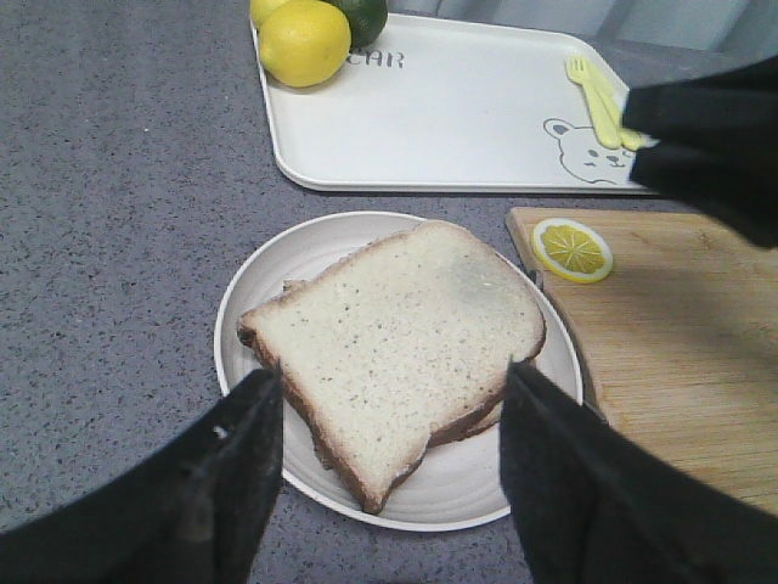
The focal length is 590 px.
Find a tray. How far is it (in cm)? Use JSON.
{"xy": [452, 106], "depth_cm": 54.8}
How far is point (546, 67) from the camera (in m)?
0.64
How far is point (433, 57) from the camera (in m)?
0.60
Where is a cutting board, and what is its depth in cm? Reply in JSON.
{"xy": [676, 331], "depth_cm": 39.7}
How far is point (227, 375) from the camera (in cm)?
28.8
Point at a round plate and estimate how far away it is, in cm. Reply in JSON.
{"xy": [452, 492], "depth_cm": 29.5}
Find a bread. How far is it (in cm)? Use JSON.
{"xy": [393, 347], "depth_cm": 29.3}
